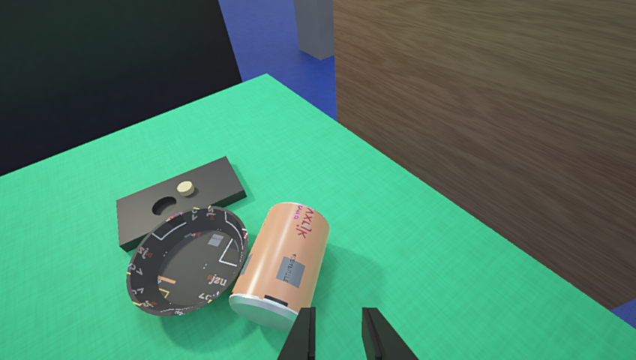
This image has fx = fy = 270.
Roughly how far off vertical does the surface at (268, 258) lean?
83 degrees
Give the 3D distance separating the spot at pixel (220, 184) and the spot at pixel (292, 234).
18.3 cm
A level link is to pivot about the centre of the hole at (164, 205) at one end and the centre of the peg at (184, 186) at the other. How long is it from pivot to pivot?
3.5 cm
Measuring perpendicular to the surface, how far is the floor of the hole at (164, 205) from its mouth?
1.1 cm
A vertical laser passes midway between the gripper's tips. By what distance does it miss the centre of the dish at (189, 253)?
19.5 cm
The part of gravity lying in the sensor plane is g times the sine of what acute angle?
43 degrees
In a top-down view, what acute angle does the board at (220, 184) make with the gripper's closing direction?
30 degrees
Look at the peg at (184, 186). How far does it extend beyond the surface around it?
0.9 cm
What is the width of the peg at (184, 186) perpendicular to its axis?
2.0 cm
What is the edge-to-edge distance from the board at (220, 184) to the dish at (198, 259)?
1.4 cm
